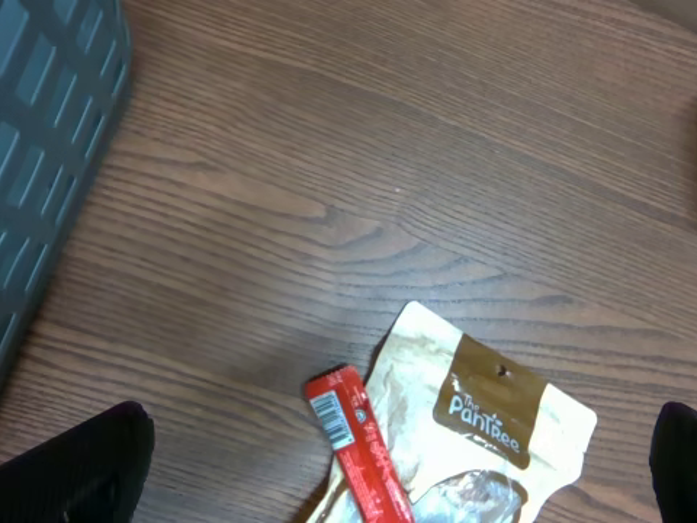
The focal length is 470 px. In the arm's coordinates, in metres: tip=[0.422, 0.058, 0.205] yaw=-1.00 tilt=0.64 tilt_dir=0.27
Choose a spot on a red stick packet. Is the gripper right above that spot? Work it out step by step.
Red stick packet: pixel (336, 391)
Spot straight below the gripper: (320, 365)
Offset right in the image ≈ 0.009 m
Offset up in the image ≈ -0.014 m
Image right, in the arm's axes = (cos(yaw), sin(yaw)) = (cos(-1.00), sin(-1.00)) = (0.540, -0.841)
Image up, in the arm's axes = (-sin(yaw), cos(yaw)) = (0.841, 0.540)
Move = offset right * image right + offset up * image up = 0.009 * (0.540, -0.841) + (-0.014) * (0.841, 0.540) = (-0.007, -0.015) m
New position = tip + move = (0.422, 0.058) + (-0.007, -0.015) = (0.415, 0.043) m
Distance to move = sqrt((-0.007)^2 + (-0.015)^2) = 0.017 m
Lined up (within 0.02 m)? 0.017 < 0.02, so yes
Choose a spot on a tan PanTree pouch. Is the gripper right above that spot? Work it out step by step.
Tan PanTree pouch: pixel (487, 433)
Spot straight below the gripper: (320, 365)
Offset right in the image ≈ 0.101 m
Offset up in the image ≈ -0.040 m
Image right, in the arm's axes = (cos(yaw), sin(yaw)) = (cos(-1.00), sin(-1.00)) = (0.540, -0.841)
Image up, in the arm's axes = (-sin(yaw), cos(yaw)) = (0.841, 0.540)
Move = offset right * image right + offset up * image up = 0.101 * (0.540, -0.841) + (-0.040) * (0.841, 0.540) = (0.021, -0.107) m
New position = tip + move = (0.422, 0.058) + (0.021, -0.107) = (0.443, -0.049) m
Distance to move = sqrt(0.021^2 + (-0.107)^2) = 0.109 m
Lined up (within 0.02 m)? 0.109 >= 0.02, so no
